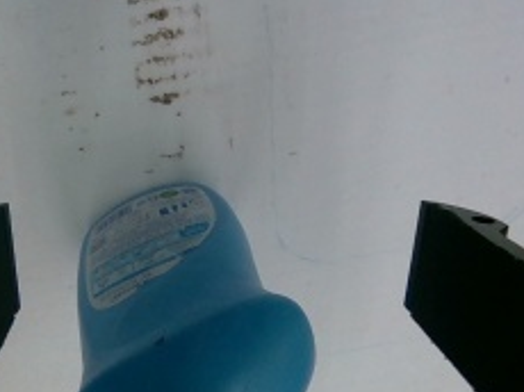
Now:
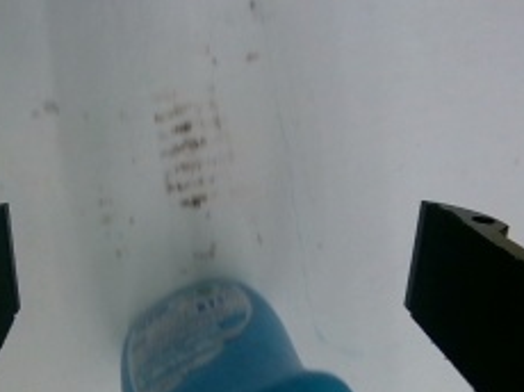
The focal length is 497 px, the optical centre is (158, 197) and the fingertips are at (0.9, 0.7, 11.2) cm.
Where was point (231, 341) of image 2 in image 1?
[190, 252]
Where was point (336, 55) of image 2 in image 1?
out of view
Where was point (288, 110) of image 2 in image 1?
[277, 4]
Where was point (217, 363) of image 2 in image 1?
[174, 276]
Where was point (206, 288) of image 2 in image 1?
[170, 191]
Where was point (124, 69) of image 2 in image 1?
out of view
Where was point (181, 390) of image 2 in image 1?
[134, 301]
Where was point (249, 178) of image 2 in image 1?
[226, 77]
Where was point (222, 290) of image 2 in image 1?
[186, 195]
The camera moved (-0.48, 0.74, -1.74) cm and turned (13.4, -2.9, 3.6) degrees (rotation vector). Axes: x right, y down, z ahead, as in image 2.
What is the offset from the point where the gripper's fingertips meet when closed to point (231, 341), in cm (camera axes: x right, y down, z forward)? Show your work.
In image 1: (190, 252)
Lens distortion: small
Corrected for the turn = (190, 252) rotated by (-13.4, 2.9, -3.6) degrees = (225, 372)
Disparity in y = 372 − 341 = 31 px
Pixels from centre = 372 − 197 = 175 px
Depth = (focal length × move down − pixels from centre × move ahead) ÷ disparity = (497 × 0.74 − 175 × (-1.74)) ÷ 31 = (367.78 − (-304.5)) ÷ 31 = 672.28 ÷ 31 = 21.7 cm
Right of the camera = (x − centre x) × depth ÷ focal length = (231 − 158) × 21.7 ÷ 497 = 3.2 cm
Down from the camera = (y − centre y) × depth ÷ focal length = (341 − 197) × 21.7 ÷ 497 = 6.3 cm
Offset = (right, down, depth) − fingertips = (3.2, 6.3, 21.7) − (0.9, 0.7, 11.2) = (2.3, 5.6, 10.5) cm
Between the fingers? no
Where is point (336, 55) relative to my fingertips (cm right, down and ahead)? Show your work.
In image 1: out of view, so can't triangulate
Estimated depth ≈ 30.8 cm
Right of the camera = (x − centre x) × depth ÷ focal length = (336 − 158) × 30.8 ÷ 497 = 11.0 cm
Down from the camera = (y − centre y) × depth ÷ focal length = (55 − 197) × 30.8 ÷ 497 = -8.8 cm
Offset = (right, down, depth) − fingertips = (11.0, -8.8, 30.8) − (0.9, 0.7, 11.2) = (10.1, -9.5, 19.6) cm
Between the fingers? no
